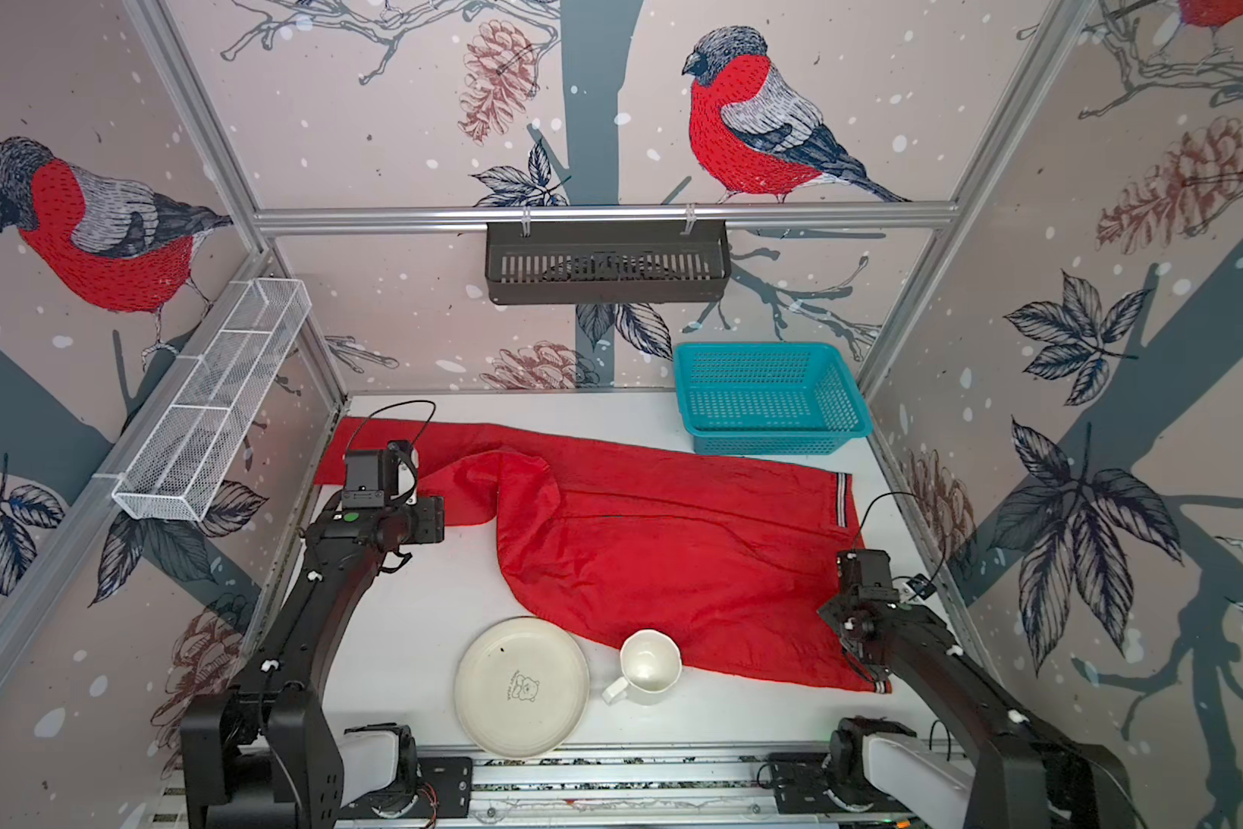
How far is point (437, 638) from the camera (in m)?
0.88
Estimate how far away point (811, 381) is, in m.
1.22
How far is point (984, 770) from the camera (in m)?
0.43
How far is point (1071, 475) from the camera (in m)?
0.73
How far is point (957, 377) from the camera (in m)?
0.95
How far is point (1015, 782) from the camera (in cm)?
41.1
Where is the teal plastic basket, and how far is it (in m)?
(770, 397), 1.240 m
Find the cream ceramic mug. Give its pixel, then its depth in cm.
(651, 661), 81.7 cm
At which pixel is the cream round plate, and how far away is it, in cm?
(522, 688), 83.2 cm
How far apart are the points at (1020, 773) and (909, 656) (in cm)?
16.6
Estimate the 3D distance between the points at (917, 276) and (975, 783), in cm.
89.9
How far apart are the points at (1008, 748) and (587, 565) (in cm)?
61.2
